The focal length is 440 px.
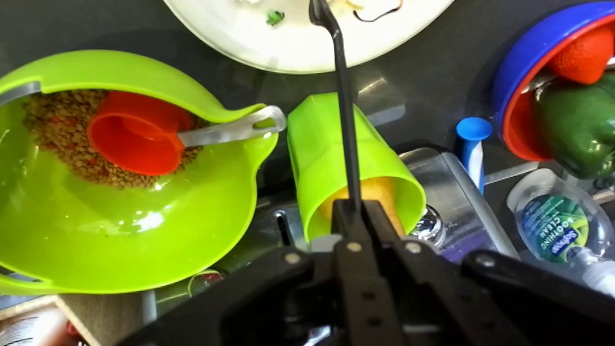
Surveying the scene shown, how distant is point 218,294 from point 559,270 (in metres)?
0.463

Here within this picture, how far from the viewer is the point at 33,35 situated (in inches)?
10.63

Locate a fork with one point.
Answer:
[345, 94]

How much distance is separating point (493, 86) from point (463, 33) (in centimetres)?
6.2

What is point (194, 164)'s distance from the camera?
13.48 inches

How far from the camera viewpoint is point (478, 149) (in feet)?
1.373

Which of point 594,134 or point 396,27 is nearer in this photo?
point 396,27

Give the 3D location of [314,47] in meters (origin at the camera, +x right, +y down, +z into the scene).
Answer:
(0.004, -0.087, 0.307)

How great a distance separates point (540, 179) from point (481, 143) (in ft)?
0.427

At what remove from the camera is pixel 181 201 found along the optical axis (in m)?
0.345

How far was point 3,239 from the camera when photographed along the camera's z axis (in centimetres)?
28.7

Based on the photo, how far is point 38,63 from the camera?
0.741 feet

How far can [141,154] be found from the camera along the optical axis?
0.312 meters

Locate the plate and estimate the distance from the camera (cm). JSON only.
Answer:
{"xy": [286, 53], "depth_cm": 30.1}

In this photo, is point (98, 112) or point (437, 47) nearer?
point (98, 112)

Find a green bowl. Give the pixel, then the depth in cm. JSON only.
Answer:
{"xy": [185, 226], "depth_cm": 34.1}

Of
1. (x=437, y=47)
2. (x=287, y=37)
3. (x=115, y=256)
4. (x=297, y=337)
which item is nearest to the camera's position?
(x=297, y=337)

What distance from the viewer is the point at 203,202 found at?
33.9 centimetres

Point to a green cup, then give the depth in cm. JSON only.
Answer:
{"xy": [319, 142], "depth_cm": 31.1}

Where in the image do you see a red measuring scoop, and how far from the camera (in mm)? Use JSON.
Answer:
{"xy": [137, 133], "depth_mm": 315}

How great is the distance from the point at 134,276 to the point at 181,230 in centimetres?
4.9

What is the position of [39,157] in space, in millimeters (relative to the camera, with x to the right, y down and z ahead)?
(-196, -12, 311)
